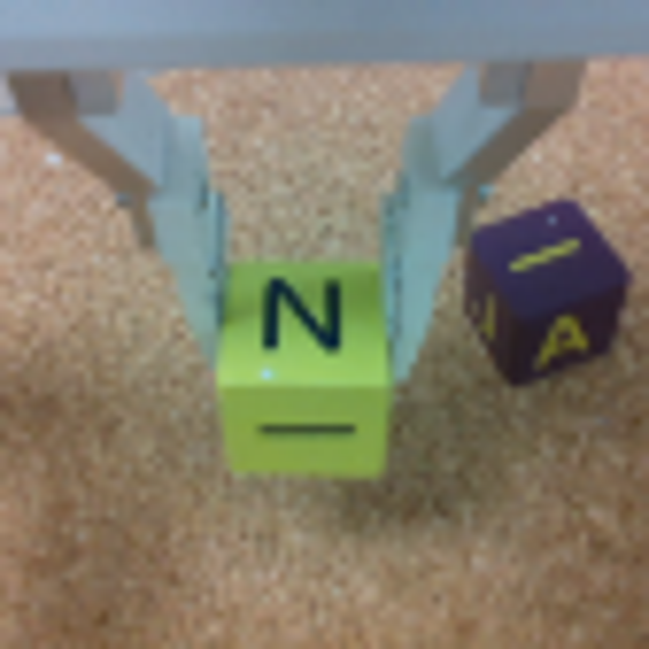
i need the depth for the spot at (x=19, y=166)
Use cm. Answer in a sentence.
The range from the camera to the spot at (x=19, y=166) is 33.1 cm.
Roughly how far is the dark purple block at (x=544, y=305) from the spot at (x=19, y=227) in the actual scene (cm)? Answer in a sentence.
The 3D distance between the dark purple block at (x=544, y=305) and the spot at (x=19, y=227) comes to 20.0 cm.
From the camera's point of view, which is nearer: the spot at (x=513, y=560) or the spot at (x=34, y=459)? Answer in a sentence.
The nearer to the camera, of the spot at (x=513, y=560) and the spot at (x=34, y=459), is the spot at (x=513, y=560).
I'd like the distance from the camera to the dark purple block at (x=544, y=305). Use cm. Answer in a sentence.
In this image, the depth of the dark purple block at (x=544, y=305) is roughly 21.8 cm.
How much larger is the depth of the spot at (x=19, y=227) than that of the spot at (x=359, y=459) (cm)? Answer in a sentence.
Relative to the camera, the spot at (x=19, y=227) is deeper than the spot at (x=359, y=459) by 10.9 cm.
